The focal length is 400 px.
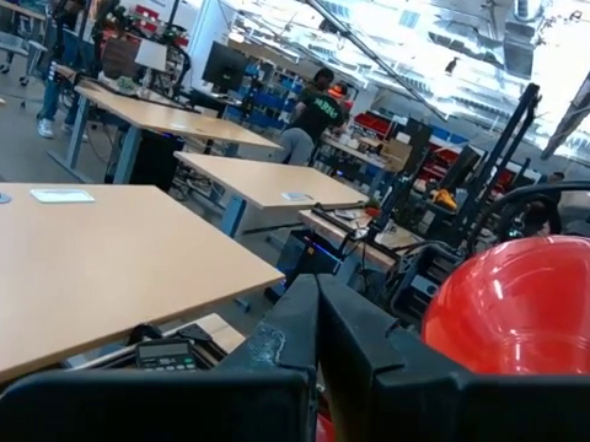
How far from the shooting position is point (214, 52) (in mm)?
4399

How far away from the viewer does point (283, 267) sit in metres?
2.756

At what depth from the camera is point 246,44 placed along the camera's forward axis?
537.5 centimetres

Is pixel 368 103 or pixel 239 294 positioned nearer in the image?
pixel 239 294

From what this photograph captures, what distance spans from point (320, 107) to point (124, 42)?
2230 mm

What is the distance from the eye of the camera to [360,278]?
240.0 centimetres

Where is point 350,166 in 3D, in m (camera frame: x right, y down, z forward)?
(0.679, -0.667, 4.907)

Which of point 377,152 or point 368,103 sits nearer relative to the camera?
point 377,152

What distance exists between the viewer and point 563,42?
3751 mm

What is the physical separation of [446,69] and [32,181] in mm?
4668

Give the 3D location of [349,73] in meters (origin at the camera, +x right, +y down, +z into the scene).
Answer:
(0.732, -1.993, 5.397)

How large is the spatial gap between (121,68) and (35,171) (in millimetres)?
1137

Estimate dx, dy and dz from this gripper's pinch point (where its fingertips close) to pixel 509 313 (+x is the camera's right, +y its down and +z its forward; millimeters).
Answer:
(80, 18, 53)

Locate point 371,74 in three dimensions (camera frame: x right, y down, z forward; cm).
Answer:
(101.9, -195.5, 534.4)

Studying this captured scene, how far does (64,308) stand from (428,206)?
113.84 inches

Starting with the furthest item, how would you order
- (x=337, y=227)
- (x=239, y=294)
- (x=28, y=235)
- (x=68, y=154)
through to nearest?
1. (x=68, y=154)
2. (x=337, y=227)
3. (x=239, y=294)
4. (x=28, y=235)

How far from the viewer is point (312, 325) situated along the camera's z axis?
7.5 cm

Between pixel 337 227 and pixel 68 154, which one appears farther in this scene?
pixel 68 154

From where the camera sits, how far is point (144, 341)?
31.66 inches

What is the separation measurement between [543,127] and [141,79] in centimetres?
418.4

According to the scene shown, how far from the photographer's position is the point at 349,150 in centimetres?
479.0

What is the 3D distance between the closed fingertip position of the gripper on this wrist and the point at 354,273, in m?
2.253

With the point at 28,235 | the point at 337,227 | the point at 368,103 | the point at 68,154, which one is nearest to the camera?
the point at 28,235

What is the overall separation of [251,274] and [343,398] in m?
1.294

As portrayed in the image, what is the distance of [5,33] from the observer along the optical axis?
16.393 feet

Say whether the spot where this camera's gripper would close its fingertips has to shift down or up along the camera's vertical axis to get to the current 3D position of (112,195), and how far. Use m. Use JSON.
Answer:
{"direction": "up", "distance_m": 0.115}

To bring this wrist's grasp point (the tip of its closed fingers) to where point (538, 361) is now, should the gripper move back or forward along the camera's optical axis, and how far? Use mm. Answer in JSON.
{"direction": "forward", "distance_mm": 34}
